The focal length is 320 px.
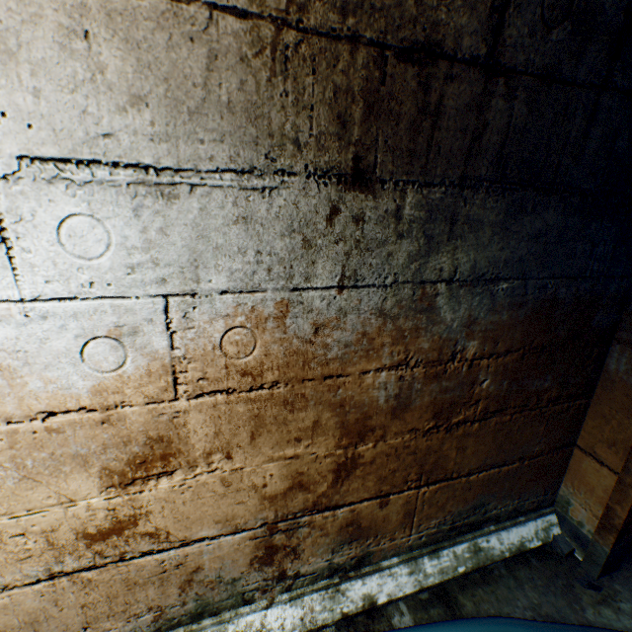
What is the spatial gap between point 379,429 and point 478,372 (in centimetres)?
50

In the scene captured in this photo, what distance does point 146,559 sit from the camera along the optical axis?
1.16 m

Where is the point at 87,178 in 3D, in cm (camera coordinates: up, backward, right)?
(33, -76, -55)

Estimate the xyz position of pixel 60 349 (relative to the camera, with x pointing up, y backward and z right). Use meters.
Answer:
(-0.09, -0.86, -0.69)

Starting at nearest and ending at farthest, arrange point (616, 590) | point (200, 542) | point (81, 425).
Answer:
point (81, 425) → point (200, 542) → point (616, 590)

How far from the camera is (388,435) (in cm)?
133

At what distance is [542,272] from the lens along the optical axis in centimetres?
130

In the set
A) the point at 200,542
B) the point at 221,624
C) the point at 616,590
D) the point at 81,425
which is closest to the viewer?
the point at 81,425

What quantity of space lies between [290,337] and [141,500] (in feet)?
2.48

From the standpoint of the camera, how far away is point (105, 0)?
66cm

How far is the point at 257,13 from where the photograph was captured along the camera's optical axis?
2.43 ft

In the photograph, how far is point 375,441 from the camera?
51.9 inches

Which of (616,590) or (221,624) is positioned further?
(616,590)

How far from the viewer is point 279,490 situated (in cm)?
125

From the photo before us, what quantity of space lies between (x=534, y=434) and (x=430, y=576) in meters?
0.91

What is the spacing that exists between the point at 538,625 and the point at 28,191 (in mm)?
2476

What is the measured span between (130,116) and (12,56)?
0.22 metres

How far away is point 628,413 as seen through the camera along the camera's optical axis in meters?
1.54

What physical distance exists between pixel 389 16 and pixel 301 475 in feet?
4.91

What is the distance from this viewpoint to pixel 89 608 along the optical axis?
116cm

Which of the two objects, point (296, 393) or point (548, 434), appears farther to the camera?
point (548, 434)

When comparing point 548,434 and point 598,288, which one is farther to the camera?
point 548,434

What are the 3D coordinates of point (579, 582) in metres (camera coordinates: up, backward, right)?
(-1.42, -1.68, 1.40)
